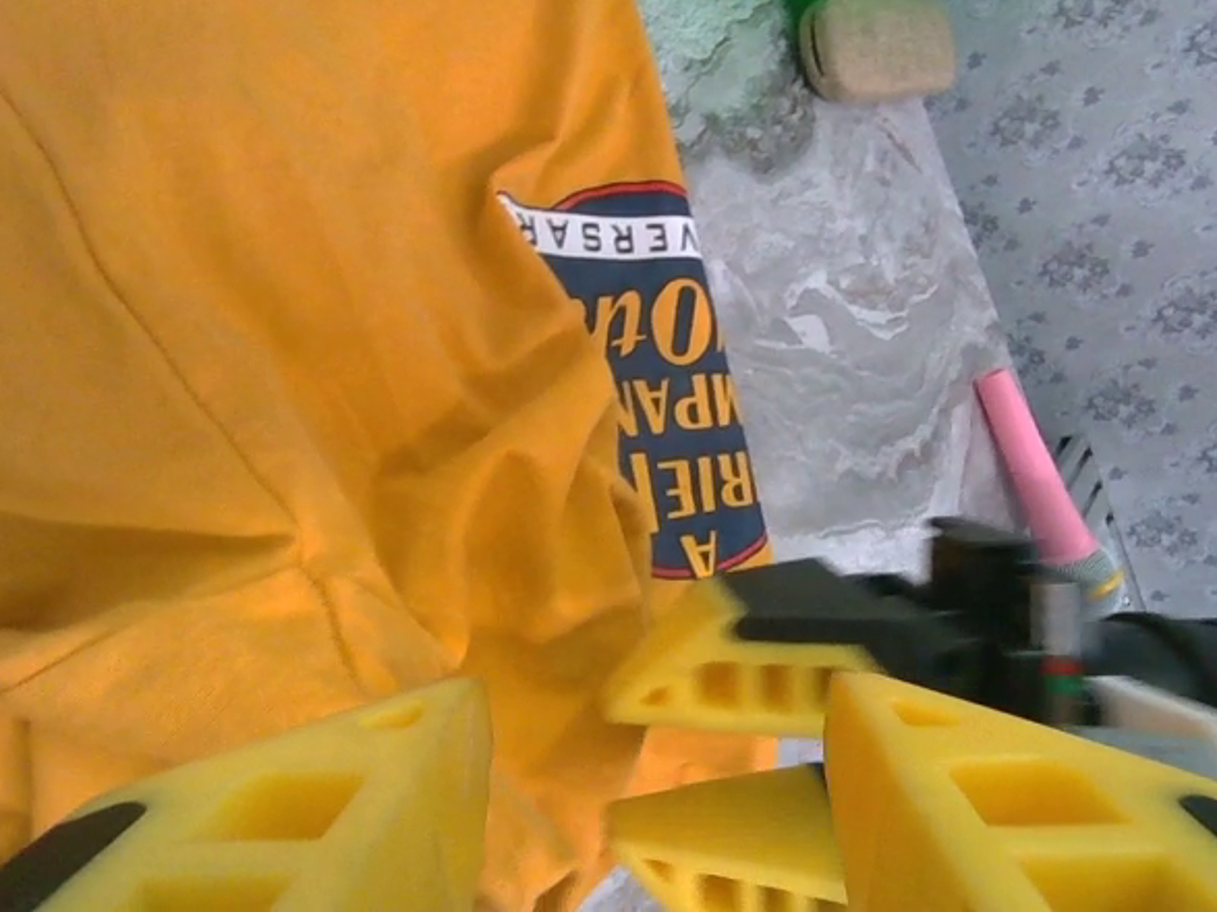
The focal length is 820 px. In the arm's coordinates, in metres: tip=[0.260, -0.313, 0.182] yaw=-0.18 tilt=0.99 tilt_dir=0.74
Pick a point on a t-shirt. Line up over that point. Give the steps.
T-shirt: pixel (241, 268)
Going straight down, the gripper lands at: (231, 679)
Offset right in the image ≈ -0.014 m
Offset up in the image ≈ 0.109 m
Image right, in the arm's axes = (cos(yaw), sin(yaw)) = (cos(-0.18), sin(-0.18)) = (0.984, -0.179)
Image up, in the arm's axes = (-sin(yaw), cos(yaw)) = (0.179, 0.984)
Move = offset right · image right + offset up · image up = -0.014 · (0.984, -0.179) + 0.109 · (0.179, 0.984) = (0.006, 0.110) m
New position = tip + move = (0.260, -0.313) + (0.006, 0.110) = (0.266, -0.203) m
Length of the move = √(0.006² + 0.110²) = 0.110 m
Lined up before moving (within 0.02 m)? 0.110 ≥ 0.02, so no
